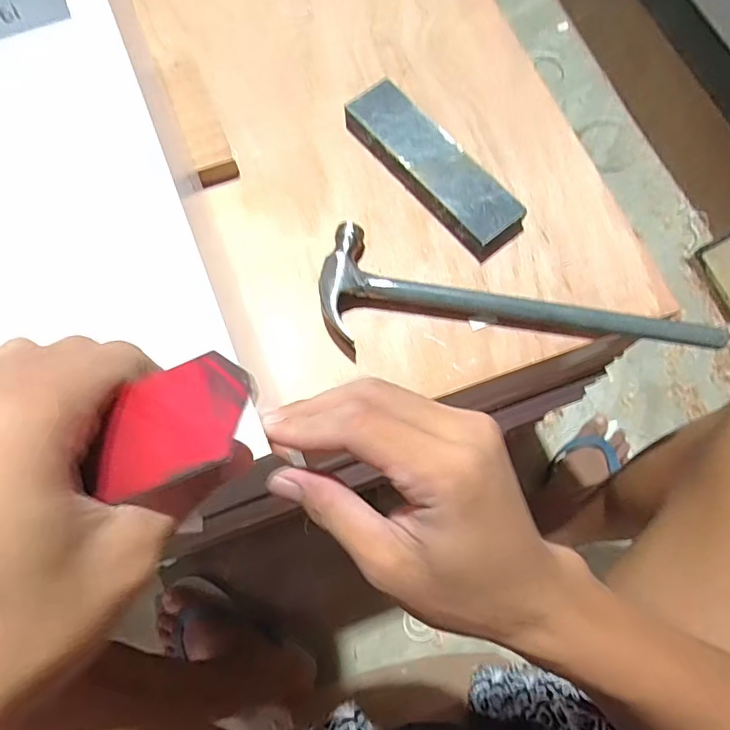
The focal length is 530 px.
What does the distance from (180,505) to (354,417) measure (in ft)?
0.24

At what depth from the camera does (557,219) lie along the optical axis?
0.46m

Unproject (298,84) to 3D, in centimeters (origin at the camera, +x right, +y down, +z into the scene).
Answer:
(-6.5, -27.5, 51.8)

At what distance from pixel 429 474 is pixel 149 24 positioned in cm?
58.7

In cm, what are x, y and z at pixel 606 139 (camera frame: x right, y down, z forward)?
(49.1, -45.9, 107.5)

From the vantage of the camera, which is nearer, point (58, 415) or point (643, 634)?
point (58, 415)

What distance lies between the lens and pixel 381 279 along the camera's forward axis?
426 mm

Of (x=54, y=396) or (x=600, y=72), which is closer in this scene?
(x=54, y=396)

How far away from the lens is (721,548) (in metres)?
0.36

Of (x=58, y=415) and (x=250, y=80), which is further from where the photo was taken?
(x=250, y=80)

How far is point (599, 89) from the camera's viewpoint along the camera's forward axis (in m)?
1.13

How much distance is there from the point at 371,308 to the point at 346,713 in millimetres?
384

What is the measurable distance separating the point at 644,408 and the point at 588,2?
0.91m

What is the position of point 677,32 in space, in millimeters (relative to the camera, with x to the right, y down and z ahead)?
(572, -607, 966)

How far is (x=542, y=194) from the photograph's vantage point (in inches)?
18.36

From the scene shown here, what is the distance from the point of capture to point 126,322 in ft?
2.03

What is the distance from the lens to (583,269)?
444 millimetres

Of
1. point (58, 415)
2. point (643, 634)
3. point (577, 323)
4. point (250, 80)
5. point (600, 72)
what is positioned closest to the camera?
point (58, 415)

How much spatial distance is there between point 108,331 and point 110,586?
1.702ft

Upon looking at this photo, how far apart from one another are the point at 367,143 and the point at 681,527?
0.41 metres

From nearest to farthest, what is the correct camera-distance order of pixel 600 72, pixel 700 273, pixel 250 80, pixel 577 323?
1. pixel 577 323
2. pixel 250 80
3. pixel 700 273
4. pixel 600 72

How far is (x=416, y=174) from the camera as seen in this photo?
0.46 metres

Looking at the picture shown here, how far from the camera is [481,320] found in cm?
43.1
